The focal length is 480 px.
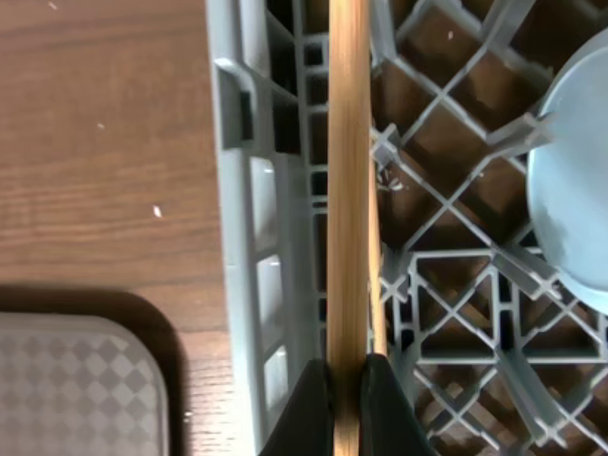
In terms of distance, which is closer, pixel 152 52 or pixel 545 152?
pixel 545 152

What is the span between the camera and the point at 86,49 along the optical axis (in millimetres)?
294

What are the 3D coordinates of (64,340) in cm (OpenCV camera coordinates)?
(-15.0, 7.0, 30.8)

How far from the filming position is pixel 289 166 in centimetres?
22.2

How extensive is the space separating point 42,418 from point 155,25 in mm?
257

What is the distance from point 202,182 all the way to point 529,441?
22.6 cm

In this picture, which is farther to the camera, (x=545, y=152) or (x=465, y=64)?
(x=465, y=64)

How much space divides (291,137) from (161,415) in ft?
0.61

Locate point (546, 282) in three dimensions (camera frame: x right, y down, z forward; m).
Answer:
(0.082, 0.019, 0.157)

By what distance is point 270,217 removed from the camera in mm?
197

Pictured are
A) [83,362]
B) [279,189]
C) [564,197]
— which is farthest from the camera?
[83,362]

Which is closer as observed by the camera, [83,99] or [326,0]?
[326,0]

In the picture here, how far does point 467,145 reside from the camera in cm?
24.3

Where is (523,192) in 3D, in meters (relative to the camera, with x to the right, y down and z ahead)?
(0.114, -0.018, 0.241)

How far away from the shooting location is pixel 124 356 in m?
0.30

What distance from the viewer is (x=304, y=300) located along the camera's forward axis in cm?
22.8

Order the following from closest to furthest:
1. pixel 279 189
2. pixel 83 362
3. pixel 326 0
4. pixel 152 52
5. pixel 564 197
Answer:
pixel 564 197, pixel 279 189, pixel 326 0, pixel 152 52, pixel 83 362

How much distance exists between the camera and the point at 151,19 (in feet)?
0.93

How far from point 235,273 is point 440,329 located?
4.92 inches

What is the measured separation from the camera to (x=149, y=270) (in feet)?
0.97

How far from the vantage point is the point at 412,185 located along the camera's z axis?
25.4cm

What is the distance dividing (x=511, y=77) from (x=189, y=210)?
0.629ft

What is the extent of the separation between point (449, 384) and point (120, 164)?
228 millimetres
